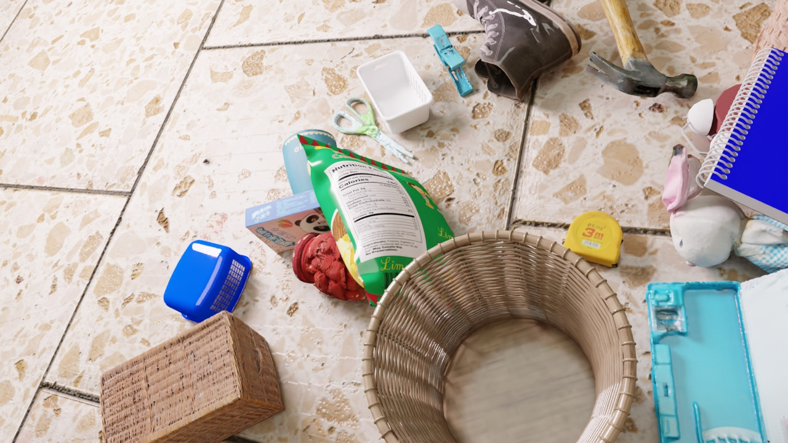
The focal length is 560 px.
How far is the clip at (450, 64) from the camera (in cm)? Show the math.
Edge pixels: (433, 26), (471, 93)
Actual size ≈ 11.5 cm
Apparent size = √((471 − 433)² + (93 − 26)²) = 77 px
Distance = focal length × actual size / apparent size = 560 × 11.5 / 77 = 83.6 cm
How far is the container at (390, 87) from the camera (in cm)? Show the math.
Edge pixels: (380, 57), (415, 126)
Actual size ≈ 11.8 cm
Apparent size = √((415 − 380)² + (126 − 57)²) = 77 px
Distance = focal length × actual size / apparent size = 560 × 11.8 / 77 = 85.8 cm
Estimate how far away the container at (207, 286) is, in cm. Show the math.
Edge pixels: (226, 246), (189, 320)
Actual size ≈ 11.9 cm
Apparent size = √((226 − 189)² + (320 − 246)²) = 83 px
Distance = focal length × actual size / apparent size = 560 × 11.9 / 83 = 80.3 cm
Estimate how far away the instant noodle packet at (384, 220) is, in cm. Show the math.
Edge pixels: (296, 136), (389, 286)
Actual size ≈ 21.4 cm
Apparent size = √((389 − 296)² + (286 − 136)²) = 176 px
Distance = focal length × actual size / apparent size = 560 × 21.4 / 176 = 68.1 cm
